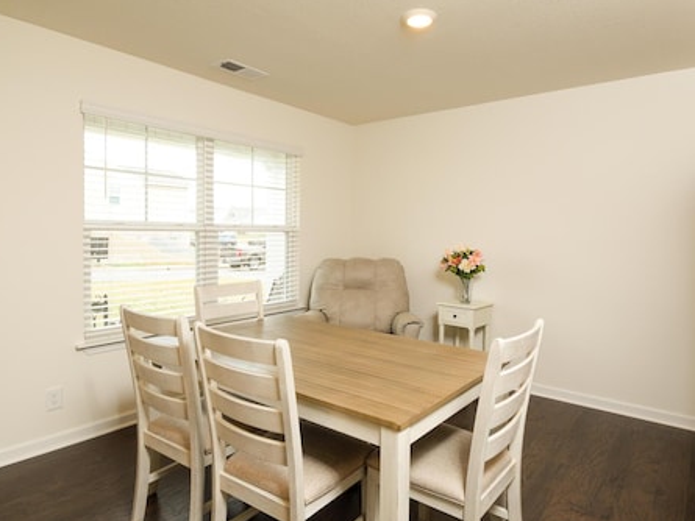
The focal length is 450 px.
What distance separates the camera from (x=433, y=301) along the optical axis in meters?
3.99

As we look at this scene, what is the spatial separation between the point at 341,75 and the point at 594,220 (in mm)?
2049

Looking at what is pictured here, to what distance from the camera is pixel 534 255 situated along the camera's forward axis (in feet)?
11.1

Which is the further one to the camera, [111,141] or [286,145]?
[286,145]

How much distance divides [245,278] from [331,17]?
2.09 m

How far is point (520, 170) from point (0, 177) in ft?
10.8

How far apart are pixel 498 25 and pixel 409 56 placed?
60 cm

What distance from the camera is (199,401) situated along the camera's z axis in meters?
1.67

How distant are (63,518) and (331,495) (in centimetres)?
130

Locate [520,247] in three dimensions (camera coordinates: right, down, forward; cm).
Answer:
(137, -11, 345)

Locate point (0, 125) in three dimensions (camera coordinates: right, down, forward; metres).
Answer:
(-1.77, -0.70, 2.38)

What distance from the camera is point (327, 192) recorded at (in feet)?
14.0

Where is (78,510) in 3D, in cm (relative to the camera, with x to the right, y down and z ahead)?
(-117, 109, 206)

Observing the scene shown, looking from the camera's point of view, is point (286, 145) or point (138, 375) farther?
point (286, 145)

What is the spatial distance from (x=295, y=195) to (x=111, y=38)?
1.79m

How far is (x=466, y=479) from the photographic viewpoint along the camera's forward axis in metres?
1.42

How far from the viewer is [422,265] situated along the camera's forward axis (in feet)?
13.3

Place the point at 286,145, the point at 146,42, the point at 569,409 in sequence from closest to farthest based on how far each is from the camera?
the point at 146,42
the point at 569,409
the point at 286,145

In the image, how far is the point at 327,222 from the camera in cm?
427

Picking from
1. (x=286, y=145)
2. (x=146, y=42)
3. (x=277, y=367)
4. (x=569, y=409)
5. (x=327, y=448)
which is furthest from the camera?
(x=286, y=145)

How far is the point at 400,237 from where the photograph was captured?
4.17m

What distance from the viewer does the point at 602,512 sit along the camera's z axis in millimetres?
1976

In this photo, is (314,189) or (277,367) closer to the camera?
(277,367)
